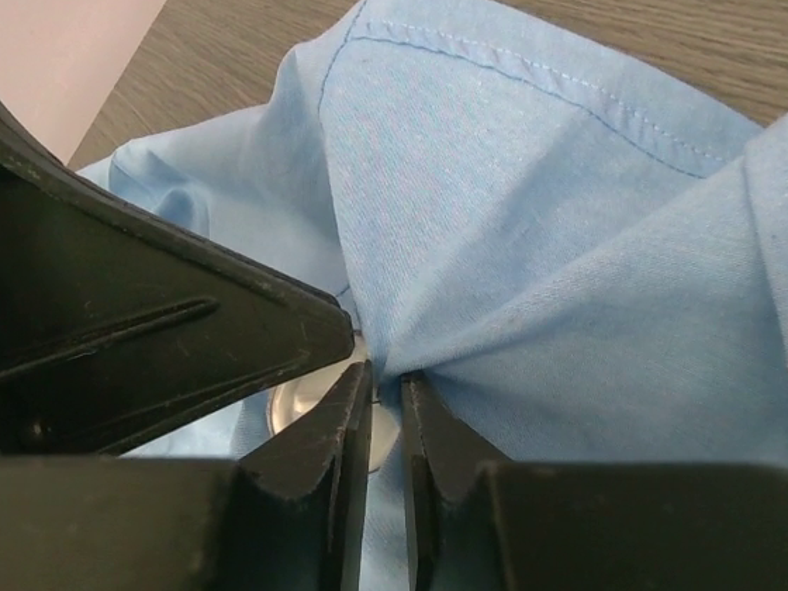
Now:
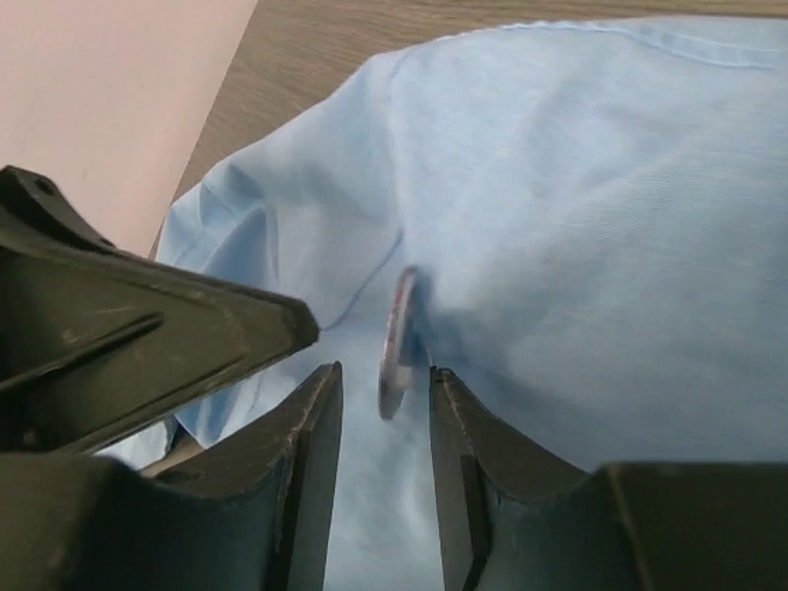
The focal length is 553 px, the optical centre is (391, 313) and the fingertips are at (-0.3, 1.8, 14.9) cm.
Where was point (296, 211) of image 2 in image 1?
[235, 207]
